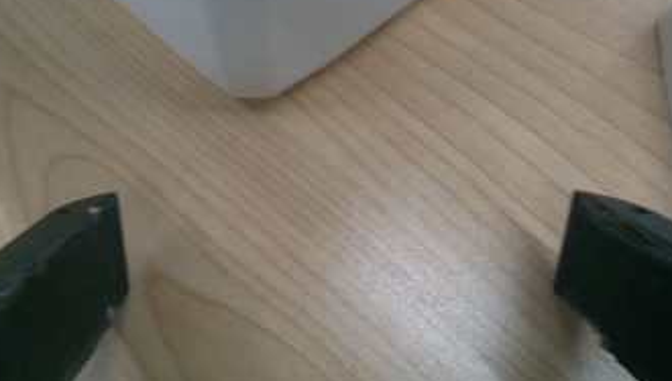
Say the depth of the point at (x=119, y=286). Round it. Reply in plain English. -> Seen from the camera, the point at (x=119, y=286) lies at a depth of 8 cm.
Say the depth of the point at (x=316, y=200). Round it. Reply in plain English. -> Seen from the camera, the point at (x=316, y=200) lies at a depth of 11 cm.
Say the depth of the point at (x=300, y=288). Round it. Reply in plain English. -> Seen from the camera, the point at (x=300, y=288) lies at a depth of 10 cm.
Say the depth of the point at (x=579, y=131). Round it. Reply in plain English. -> Seen from the camera, the point at (x=579, y=131) lies at a depth of 12 cm.
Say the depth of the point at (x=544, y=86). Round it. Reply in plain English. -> Seen from the camera, the point at (x=544, y=86) lies at a depth of 12 cm.
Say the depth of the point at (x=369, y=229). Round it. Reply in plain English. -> Seen from the camera, the point at (x=369, y=229) lies at a depth of 10 cm.
